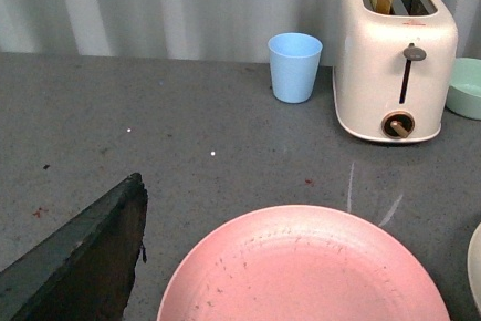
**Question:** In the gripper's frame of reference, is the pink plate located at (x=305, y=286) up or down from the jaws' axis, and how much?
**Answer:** down by 27.8 centimetres

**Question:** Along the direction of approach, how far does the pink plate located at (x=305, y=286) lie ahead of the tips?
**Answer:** 18.2 centimetres

